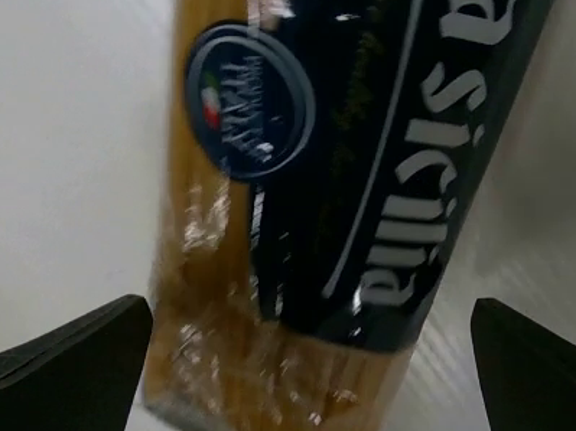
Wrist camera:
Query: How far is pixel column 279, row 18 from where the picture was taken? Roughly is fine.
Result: 4 inches
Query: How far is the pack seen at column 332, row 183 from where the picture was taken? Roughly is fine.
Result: 5 inches
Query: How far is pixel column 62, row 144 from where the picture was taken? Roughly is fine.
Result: 6 inches
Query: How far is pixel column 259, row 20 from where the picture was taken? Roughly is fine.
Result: 4 inches
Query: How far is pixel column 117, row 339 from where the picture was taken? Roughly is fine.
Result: 5 inches
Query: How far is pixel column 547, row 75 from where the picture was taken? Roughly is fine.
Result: 5 inches
